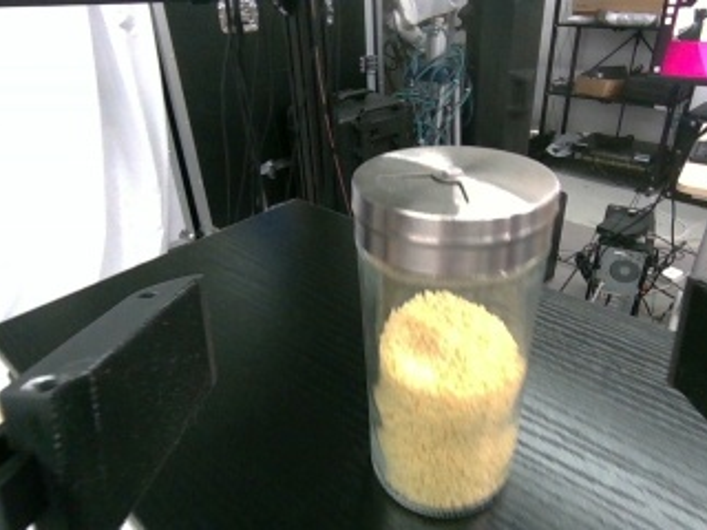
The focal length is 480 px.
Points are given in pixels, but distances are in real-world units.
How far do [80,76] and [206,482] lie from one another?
1.623 m

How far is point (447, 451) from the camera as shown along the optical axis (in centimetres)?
13.0

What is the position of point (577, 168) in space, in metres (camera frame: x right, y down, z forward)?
(1.329, -0.570, 2.732)

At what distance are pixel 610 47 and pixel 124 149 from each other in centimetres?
258.1

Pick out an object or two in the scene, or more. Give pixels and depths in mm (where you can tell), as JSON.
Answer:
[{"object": "steel lid", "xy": [456, 204], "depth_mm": 101}, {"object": "glass jar", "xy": [451, 332]}]

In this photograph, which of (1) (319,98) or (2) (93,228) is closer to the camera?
(1) (319,98)

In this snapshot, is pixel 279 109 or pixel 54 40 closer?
pixel 54 40

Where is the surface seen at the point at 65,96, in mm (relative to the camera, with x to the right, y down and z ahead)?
(-829, -490, 1456)

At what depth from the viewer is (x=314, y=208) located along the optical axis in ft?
1.145

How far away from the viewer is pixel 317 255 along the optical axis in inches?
11.43

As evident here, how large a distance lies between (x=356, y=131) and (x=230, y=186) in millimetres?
563

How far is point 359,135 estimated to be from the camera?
1.858m

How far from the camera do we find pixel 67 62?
1439 millimetres

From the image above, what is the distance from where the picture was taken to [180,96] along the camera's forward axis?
173.6cm

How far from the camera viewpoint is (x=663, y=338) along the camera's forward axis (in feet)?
0.667

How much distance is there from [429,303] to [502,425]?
0.050m

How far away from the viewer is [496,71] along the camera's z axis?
82.52 inches

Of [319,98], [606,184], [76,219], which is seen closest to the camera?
[319,98]
